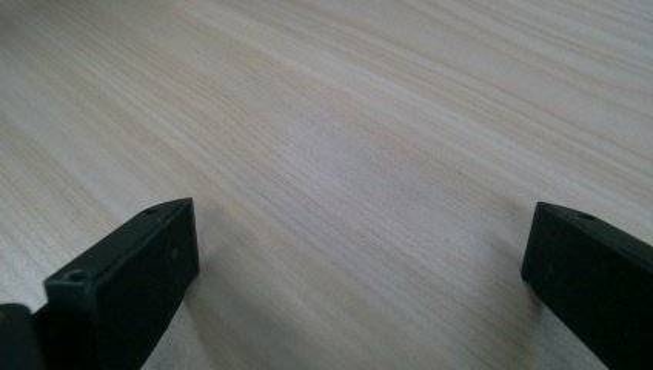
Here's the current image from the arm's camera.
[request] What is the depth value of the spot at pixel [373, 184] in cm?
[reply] 11.0
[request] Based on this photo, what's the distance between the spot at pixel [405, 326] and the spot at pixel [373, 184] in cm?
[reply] 4.3
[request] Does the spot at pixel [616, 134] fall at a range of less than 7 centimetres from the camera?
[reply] No
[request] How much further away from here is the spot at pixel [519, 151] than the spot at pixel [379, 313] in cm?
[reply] 2.4
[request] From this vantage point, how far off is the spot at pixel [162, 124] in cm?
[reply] 12.1
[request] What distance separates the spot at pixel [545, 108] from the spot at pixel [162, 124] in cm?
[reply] 14.2
